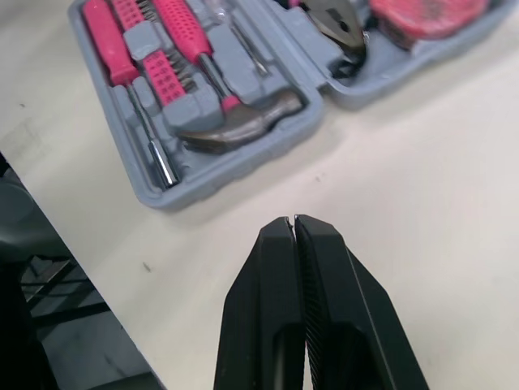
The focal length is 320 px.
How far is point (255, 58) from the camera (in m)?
0.202
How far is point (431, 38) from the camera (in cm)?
18.0
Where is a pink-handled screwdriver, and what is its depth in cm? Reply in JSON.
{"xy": [107, 36], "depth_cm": 22.4}
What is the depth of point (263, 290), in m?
0.064
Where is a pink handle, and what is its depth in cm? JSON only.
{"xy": [182, 26], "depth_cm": 21.4}
